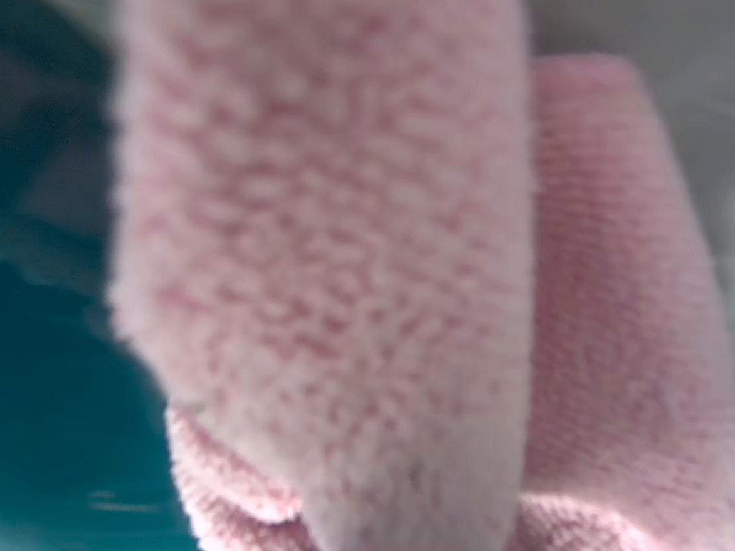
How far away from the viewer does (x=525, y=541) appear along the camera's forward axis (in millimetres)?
91

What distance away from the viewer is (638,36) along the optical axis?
5.8 centimetres

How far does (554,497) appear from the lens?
3.30 inches

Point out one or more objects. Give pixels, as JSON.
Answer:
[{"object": "cloth", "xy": [317, 199]}]

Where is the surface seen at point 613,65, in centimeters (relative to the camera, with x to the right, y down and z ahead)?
(3.8, -3.0, 6.2)

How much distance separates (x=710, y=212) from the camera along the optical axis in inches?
2.68

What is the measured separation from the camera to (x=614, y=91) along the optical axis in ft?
0.209

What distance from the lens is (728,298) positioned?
7.5 cm

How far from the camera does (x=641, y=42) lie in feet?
0.192

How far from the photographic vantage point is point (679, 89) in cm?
6.0
